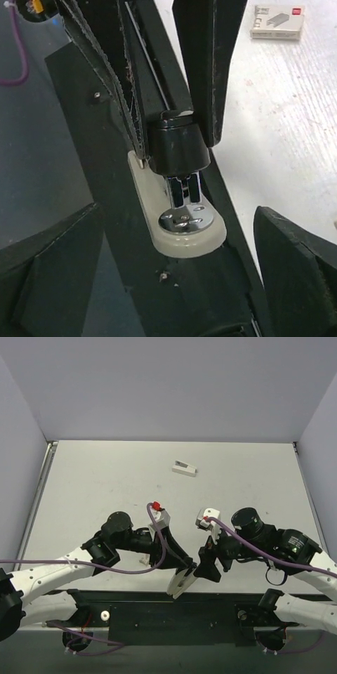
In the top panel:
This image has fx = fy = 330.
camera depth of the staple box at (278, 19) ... 34.5 cm
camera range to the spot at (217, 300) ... 37.2 cm
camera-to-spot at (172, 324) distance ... 38.7 cm
